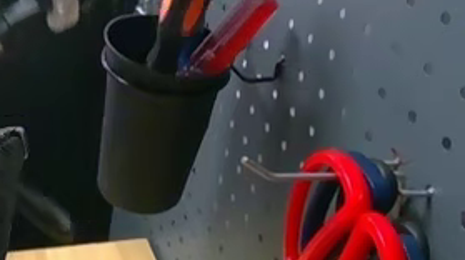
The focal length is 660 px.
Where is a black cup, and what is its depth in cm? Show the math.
Position in the image: (157, 114)
Opposite edges: (105, 112), (210, 116)
Size in the image = √((210 - 105)² + (116 - 112)²) = 105 px
Actual size ≈ 6.8 cm
Distance from the camera = focal length · actual size / size in the image = 660 · 6.8 / 105 = 42.7 cm
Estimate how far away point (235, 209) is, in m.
0.466
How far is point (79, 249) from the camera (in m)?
0.638
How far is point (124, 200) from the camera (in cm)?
45.7
